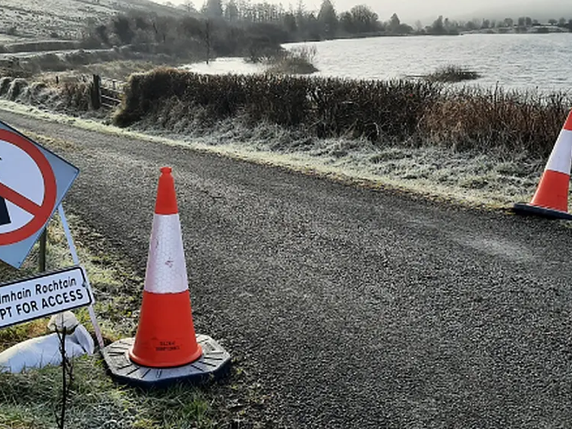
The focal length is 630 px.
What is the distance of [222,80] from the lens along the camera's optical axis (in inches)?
645

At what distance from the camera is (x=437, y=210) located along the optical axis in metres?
7.43

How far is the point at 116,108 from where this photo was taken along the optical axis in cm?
1966

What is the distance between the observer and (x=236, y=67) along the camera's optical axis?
42.9 metres

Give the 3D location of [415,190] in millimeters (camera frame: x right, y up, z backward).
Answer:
(1736, 316, -8512)

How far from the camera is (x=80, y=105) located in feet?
73.1

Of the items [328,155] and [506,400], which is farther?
[328,155]

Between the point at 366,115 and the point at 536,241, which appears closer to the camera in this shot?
the point at 536,241

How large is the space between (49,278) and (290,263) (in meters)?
2.57

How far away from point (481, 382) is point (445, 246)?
8.57 ft

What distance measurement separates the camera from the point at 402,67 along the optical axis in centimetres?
3552

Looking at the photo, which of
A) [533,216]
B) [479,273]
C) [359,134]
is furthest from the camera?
[359,134]

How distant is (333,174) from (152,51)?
67782 millimetres

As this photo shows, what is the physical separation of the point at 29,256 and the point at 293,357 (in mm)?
2831

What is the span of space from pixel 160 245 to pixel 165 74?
1530 cm

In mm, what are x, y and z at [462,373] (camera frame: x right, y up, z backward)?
(1011, -909, -3633)

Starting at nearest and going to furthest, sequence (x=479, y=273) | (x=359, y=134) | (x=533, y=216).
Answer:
(x=479, y=273) < (x=533, y=216) < (x=359, y=134)

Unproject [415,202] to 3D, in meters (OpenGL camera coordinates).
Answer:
(1.60, 0.15, -7.85)

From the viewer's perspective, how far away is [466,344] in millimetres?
3991

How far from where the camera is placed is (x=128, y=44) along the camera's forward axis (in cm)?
7568

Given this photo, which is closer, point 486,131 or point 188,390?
point 188,390

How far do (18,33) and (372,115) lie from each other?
73.3 meters

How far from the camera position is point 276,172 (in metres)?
9.79
